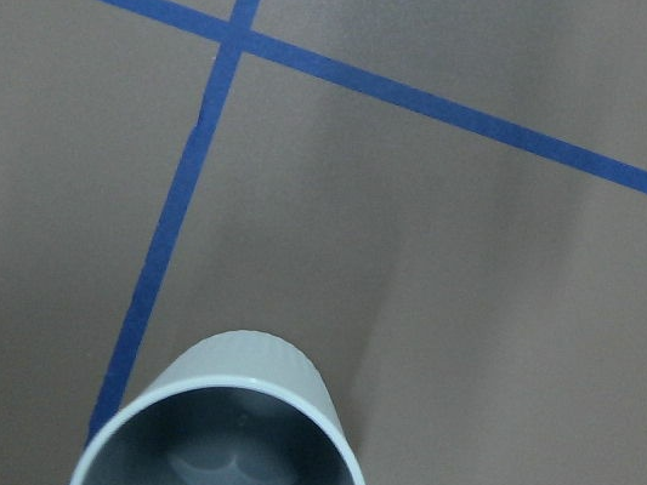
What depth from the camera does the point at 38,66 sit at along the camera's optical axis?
240 millimetres

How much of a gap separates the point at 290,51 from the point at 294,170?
53 millimetres

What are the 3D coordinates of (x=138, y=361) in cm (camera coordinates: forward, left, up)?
(24.5, 8.0, -5.2)

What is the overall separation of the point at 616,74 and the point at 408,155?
10.6cm

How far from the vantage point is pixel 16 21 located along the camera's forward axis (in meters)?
0.239

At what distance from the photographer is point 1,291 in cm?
24.0

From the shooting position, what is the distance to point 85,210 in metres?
0.242

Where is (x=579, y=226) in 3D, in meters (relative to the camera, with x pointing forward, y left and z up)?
(0.258, -0.118, 0.008)

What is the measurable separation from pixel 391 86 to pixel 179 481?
0.193m

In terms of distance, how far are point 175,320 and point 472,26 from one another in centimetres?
18.8

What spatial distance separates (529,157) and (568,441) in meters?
0.132

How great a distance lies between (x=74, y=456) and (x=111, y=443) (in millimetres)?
79

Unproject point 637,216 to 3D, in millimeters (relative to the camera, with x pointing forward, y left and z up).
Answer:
(260, -146, 12)

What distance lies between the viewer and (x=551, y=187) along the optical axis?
0.257 meters

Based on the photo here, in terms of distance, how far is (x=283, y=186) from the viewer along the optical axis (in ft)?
0.815

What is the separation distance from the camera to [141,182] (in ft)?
0.800

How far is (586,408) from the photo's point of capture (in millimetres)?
259

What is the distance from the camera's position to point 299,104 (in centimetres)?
24.9
